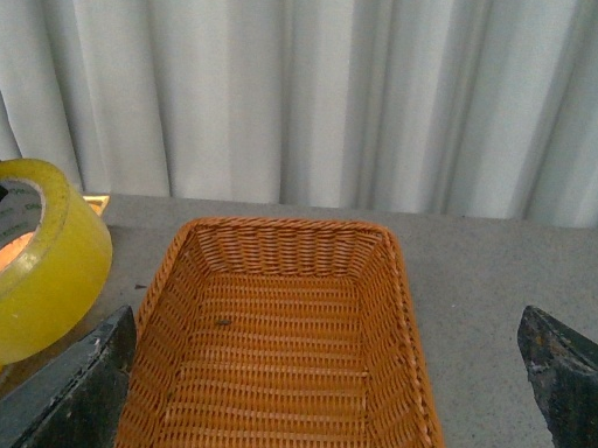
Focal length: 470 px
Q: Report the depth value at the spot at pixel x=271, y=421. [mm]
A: 377
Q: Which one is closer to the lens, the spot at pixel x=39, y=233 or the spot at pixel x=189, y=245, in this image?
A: spot at pixel x=39, y=233
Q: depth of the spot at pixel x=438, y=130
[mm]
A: 647
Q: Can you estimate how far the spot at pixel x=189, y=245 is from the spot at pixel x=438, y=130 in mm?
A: 375
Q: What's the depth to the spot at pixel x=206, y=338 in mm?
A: 451
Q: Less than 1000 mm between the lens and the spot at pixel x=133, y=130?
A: yes
